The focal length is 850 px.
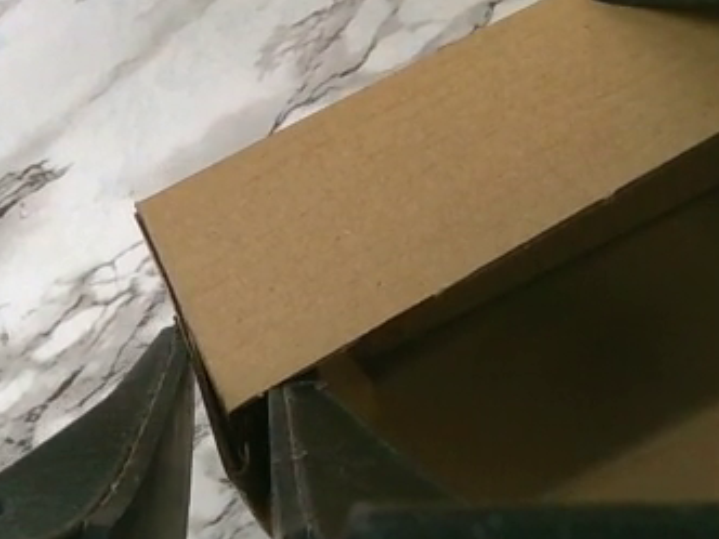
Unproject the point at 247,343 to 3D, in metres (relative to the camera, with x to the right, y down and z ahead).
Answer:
(-0.017, 0.011, 0.124)

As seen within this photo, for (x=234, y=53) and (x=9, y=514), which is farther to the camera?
(x=234, y=53)

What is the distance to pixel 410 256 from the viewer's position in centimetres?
12.8

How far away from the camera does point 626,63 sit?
5.42 inches

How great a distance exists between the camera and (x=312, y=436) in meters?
0.096

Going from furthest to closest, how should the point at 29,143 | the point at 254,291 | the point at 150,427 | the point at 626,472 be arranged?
the point at 29,143 → the point at 626,472 → the point at 254,291 → the point at 150,427

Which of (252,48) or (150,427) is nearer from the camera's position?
(150,427)

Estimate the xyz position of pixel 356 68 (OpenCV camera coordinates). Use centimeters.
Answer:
(-0.1, -6.4, 26.9)

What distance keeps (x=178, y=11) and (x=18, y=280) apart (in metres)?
0.113

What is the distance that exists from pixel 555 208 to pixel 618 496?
93 mm

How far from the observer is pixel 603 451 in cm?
19.9

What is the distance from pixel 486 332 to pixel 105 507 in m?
0.154

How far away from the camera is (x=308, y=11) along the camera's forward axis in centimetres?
28.5

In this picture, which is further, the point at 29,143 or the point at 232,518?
the point at 29,143

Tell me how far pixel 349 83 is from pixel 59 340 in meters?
0.119

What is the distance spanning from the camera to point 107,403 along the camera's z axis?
0.105m

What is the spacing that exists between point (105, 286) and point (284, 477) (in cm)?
17.5

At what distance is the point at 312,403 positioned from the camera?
107 millimetres

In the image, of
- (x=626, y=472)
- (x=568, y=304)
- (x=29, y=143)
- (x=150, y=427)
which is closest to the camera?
(x=150, y=427)

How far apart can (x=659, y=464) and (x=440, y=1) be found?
6.24 inches

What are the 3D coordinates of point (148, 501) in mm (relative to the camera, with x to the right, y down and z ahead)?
(-21, 23, 82)

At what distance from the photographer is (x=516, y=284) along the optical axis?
0.221 metres

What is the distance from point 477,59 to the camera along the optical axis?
146mm
